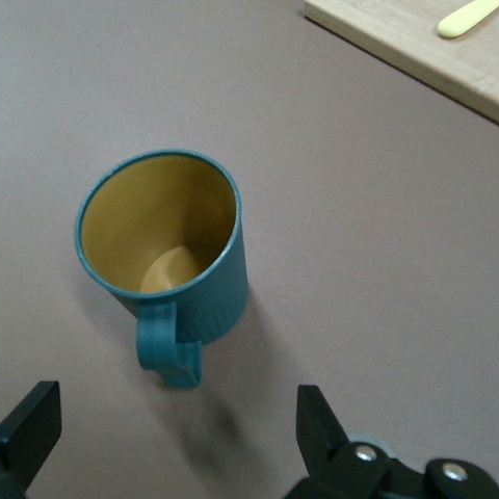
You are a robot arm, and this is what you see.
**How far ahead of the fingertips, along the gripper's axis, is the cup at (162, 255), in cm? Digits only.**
11.8

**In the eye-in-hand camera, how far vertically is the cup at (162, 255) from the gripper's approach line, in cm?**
up 5.1

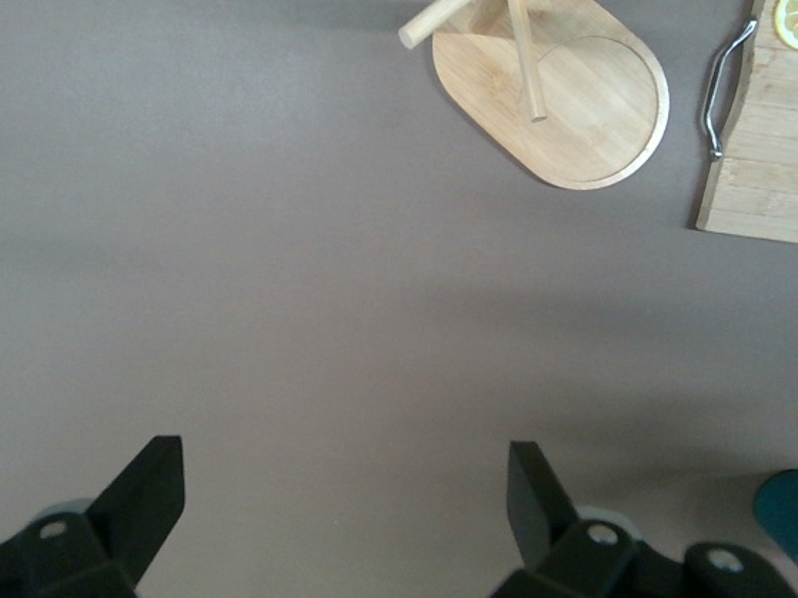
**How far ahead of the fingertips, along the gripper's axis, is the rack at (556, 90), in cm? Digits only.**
32.4

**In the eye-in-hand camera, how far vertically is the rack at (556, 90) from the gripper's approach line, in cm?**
up 18.1

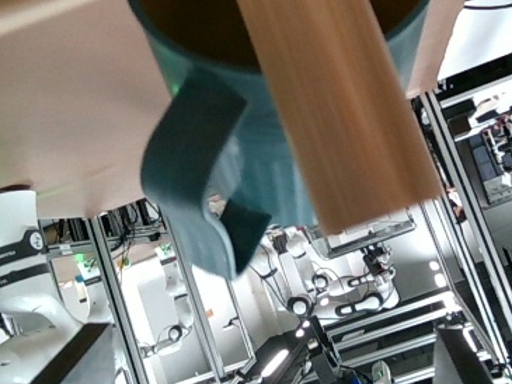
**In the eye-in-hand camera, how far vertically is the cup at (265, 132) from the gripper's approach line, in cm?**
up 6.9

